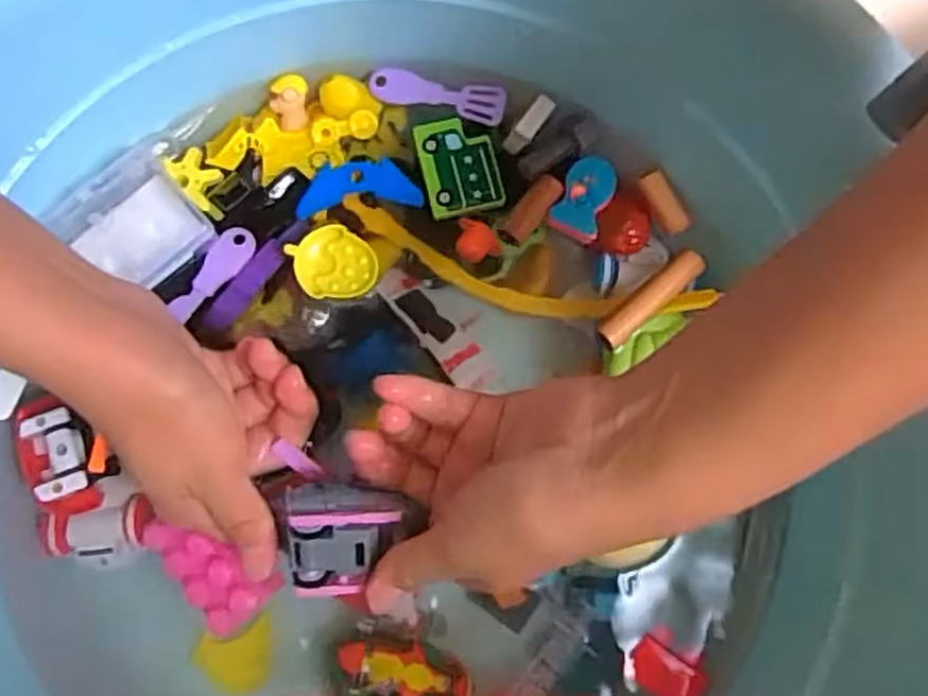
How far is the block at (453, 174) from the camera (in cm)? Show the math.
Opposite edges: (447, 116), (470, 216)
Actual span ≈ 4.9 cm
Span in pixels = sqrt((470 - 447)^2 + (216 - 116)^2) = 103 px
Focal length ≈ 770 px
Distance from the camera = focal length * actual span / span in pixels = 770 * 4.9 / 103 = 36.6 cm
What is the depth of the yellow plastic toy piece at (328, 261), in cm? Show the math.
Opposite edges: (291, 261), (379, 261)
Actual span ≈ 4.1 cm
Span in pixels = 379 - 291 = 88 px
Distance from the camera = focal length * actual span / span in pixels = 770 * 4.1 / 88 = 35.9 cm
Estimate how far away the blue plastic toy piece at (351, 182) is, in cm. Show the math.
Opposite edges: (296, 208), (423, 194)
Actual span ≈ 6.2 cm
Span in pixels = sqrt((423 - 296)^2 + (208 - 194)^2) = 128 px
Distance from the camera = focal length * actual span / span in pixels = 770 * 6.2 / 128 = 37.3 cm
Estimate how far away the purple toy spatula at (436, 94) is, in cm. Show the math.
Opposite edges: (366, 83), (505, 109)
Actual span ≈ 6.9 cm
Span in pixels = sqrt((505 - 366)^2 + (109 - 83)^2) = 141 px
Distance from the camera = focal length * actual span / span in pixels = 770 * 6.9 / 141 = 37.7 cm
